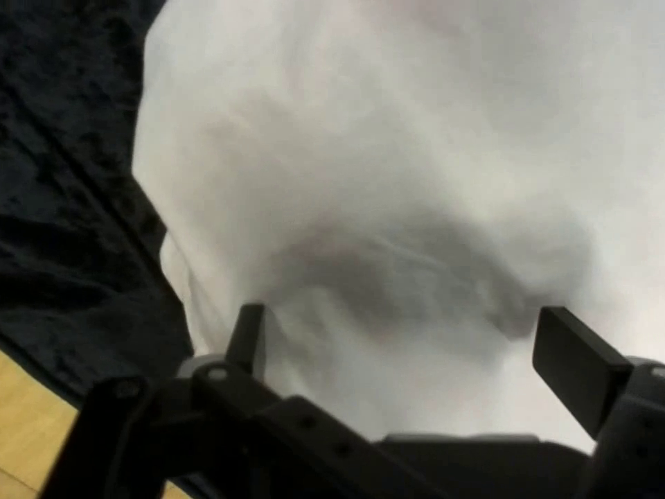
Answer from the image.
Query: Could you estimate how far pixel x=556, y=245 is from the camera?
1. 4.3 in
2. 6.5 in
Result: 2. 6.5 in
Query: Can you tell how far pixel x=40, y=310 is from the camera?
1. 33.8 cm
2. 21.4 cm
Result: 2. 21.4 cm
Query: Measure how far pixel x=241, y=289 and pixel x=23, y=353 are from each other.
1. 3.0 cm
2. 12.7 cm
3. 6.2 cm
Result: 2. 12.7 cm
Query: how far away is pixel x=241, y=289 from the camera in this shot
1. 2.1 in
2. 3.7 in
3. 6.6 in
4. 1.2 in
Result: 3. 6.6 in
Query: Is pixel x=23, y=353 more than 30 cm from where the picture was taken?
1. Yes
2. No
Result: 2. No
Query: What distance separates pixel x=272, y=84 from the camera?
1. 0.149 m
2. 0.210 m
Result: 1. 0.149 m
